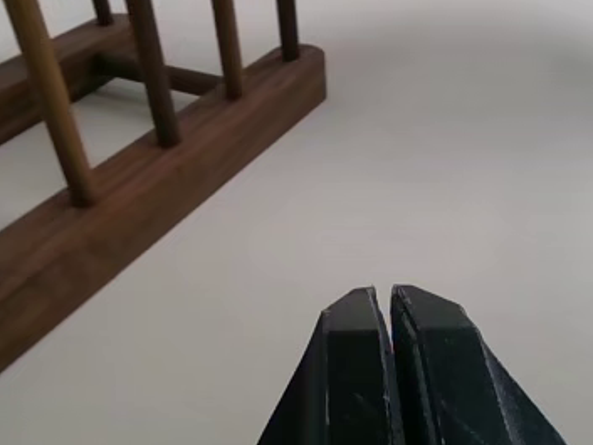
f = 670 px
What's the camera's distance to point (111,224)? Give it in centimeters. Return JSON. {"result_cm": 18.6}
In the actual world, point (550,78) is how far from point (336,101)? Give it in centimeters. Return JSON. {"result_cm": 8.4}
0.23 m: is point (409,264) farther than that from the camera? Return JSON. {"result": false}
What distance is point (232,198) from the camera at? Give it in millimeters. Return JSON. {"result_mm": 215}
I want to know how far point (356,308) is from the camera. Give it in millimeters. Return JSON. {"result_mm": 85}
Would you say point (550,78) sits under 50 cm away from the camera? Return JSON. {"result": true}
